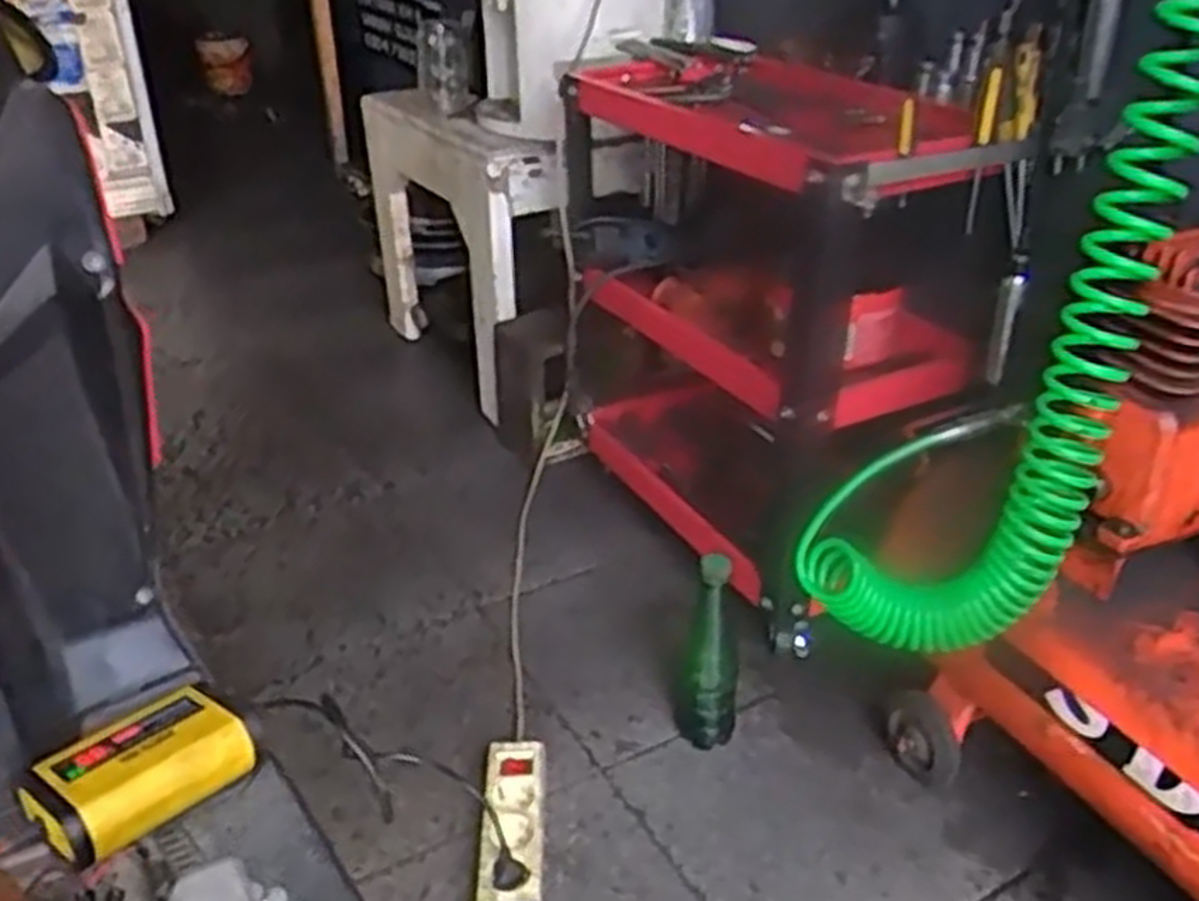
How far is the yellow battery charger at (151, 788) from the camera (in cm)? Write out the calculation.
Opposite edges: (39, 829), (241, 716)
Actual size ≈ 14.3 cm
Apparent size = √((241 - 39)² + (829 - 716)²) = 231 px
Focal length ≈ 1070 px
Depth = focal length · actual size / apparent size = 1070 · 14.3 / 231 = 66.2 cm
